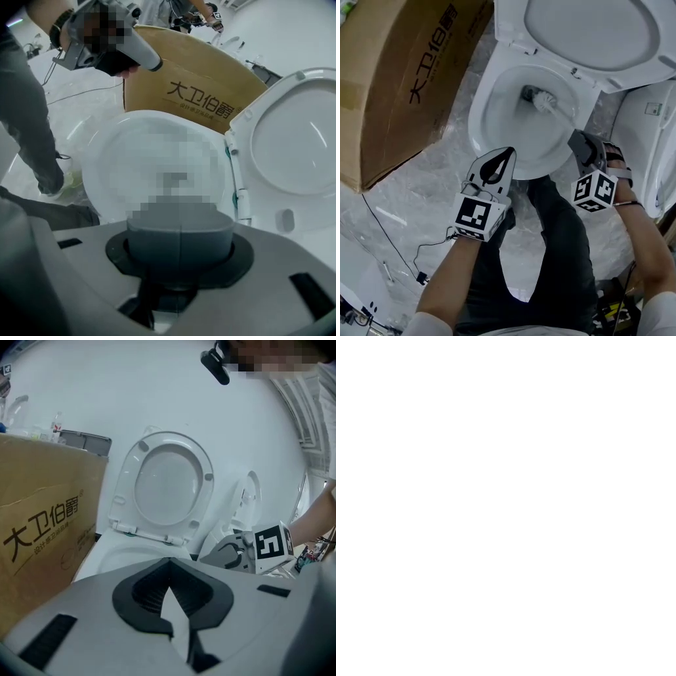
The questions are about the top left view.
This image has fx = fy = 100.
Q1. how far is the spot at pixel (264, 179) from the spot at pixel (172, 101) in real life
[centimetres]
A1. 49.1 centimetres

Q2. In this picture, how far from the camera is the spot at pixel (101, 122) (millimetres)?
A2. 717 millimetres

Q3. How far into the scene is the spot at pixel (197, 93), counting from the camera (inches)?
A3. 14.9 inches

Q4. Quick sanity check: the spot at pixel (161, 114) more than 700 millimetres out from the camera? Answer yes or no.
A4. no

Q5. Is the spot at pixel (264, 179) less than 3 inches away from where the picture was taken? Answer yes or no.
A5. no

